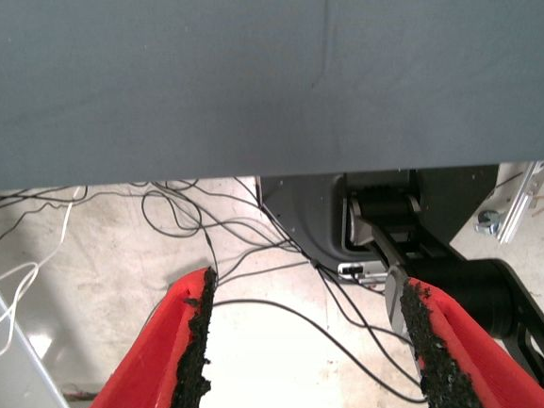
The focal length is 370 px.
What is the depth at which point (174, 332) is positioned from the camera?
7.4 cm

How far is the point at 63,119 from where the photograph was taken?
0.821ft

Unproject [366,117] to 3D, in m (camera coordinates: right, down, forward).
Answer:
(0.066, -0.061, 0.256)

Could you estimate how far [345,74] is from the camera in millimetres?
241

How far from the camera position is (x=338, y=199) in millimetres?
976

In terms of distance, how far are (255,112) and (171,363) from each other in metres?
0.21

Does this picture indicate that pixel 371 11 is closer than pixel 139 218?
Yes

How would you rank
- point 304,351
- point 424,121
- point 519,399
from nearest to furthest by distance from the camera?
point 519,399, point 424,121, point 304,351

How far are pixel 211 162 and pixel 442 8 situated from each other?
181 mm

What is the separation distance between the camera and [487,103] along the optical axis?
0.25 m

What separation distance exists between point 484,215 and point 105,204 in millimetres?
1430

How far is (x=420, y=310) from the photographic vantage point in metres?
0.09

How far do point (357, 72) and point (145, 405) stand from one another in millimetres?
229

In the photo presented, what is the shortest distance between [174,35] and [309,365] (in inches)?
75.12

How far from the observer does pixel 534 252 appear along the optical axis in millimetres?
1560

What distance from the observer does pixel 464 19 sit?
22.6cm

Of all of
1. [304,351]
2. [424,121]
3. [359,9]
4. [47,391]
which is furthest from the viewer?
[304,351]

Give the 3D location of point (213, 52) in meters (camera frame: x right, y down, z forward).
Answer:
(-0.037, -0.096, 0.232)

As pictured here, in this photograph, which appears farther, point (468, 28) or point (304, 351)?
point (304, 351)

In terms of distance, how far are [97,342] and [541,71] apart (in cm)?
197.7

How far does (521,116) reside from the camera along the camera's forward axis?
0.26 metres

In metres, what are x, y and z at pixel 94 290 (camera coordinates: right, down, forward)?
(-0.764, 0.374, 1.586)

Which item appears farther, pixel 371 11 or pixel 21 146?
pixel 21 146
